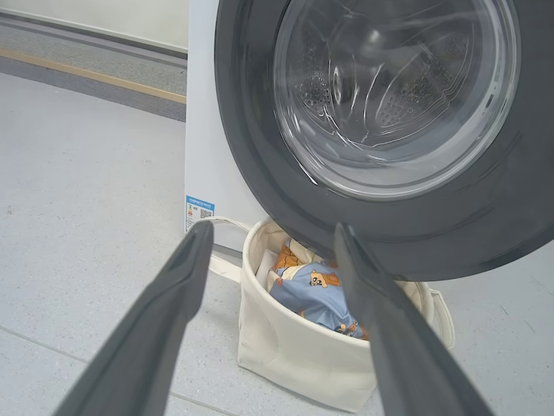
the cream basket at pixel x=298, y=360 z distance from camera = 18.8 in
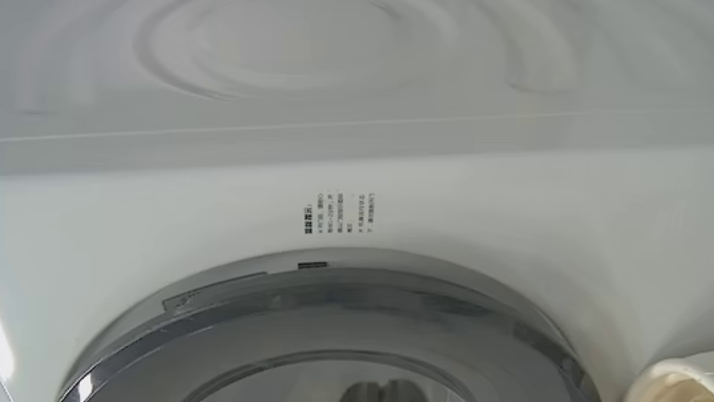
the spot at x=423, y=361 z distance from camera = 18.5 in
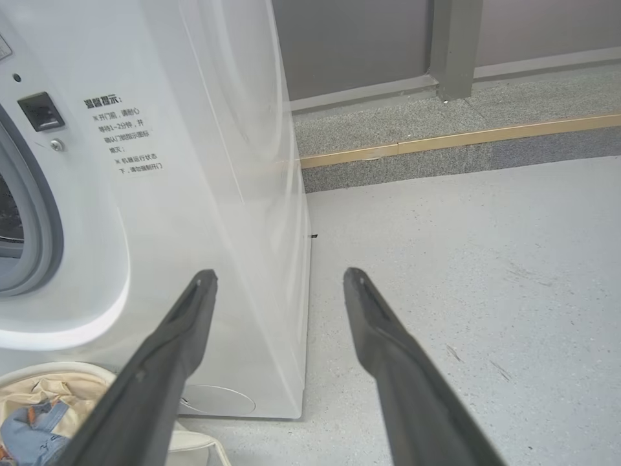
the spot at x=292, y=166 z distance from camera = 22.0 in
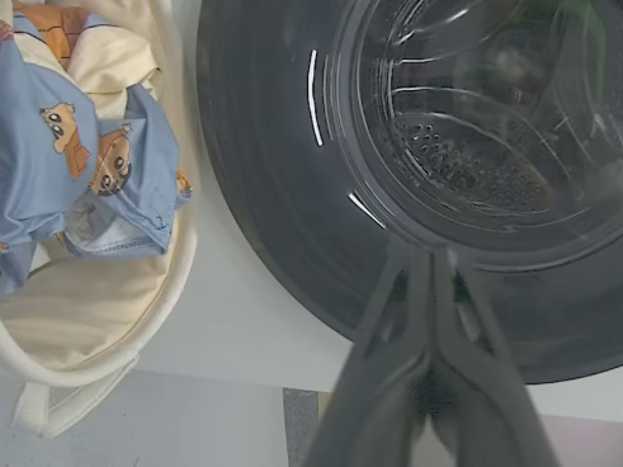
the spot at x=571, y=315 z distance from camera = 19.6 in
